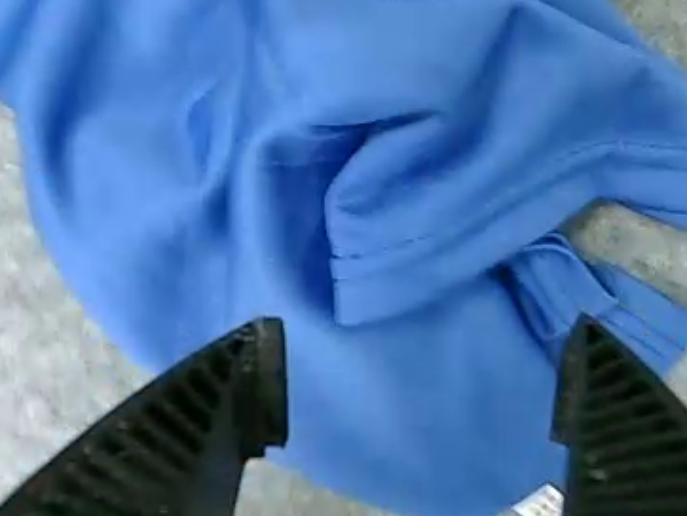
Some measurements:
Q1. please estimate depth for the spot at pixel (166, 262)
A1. 250 millimetres.

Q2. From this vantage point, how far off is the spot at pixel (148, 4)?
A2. 233 millimetres.

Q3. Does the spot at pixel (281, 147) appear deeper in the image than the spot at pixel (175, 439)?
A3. Yes.

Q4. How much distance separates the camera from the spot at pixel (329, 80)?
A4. 229 millimetres.

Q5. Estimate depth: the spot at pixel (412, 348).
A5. 260 millimetres.

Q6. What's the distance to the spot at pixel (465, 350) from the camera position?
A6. 264 millimetres.

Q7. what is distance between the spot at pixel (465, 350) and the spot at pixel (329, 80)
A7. 93 millimetres.

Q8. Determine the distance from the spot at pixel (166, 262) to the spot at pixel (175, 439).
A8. 149 millimetres.

